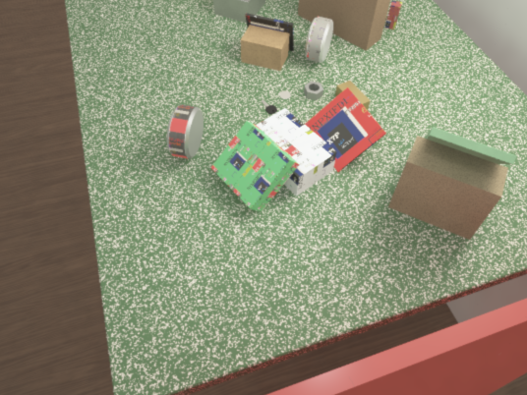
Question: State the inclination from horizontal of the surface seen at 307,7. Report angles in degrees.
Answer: 90°.

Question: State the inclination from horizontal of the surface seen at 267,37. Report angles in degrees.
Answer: 0°.

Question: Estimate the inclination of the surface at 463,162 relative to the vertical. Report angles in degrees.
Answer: 90°.

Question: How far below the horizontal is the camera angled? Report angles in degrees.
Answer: 55°.

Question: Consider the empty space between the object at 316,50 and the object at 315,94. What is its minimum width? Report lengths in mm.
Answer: 55 millimeters.

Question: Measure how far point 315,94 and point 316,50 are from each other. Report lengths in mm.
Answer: 93 millimeters.

